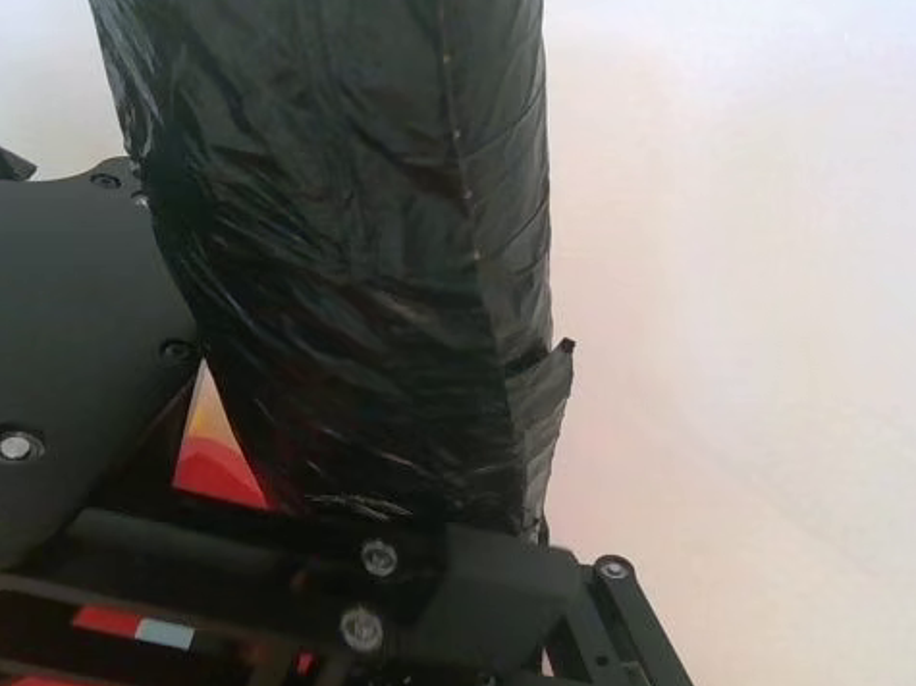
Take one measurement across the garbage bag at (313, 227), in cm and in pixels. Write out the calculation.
Physical span ≈ 4.5 cm
Edges: (158, 238), (548, 211)
Span in pixels = √((548 − 158)² + (238 − 211)²) = 391 px
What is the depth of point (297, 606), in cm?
8.3
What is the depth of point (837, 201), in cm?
20.2
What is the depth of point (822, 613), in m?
0.24
